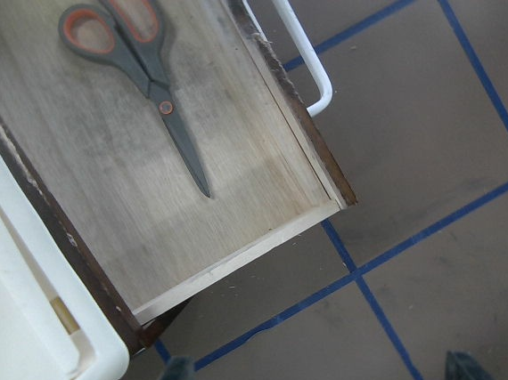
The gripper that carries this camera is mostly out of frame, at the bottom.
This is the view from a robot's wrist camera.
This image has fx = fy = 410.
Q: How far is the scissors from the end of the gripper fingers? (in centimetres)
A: About 29.7 centimetres.
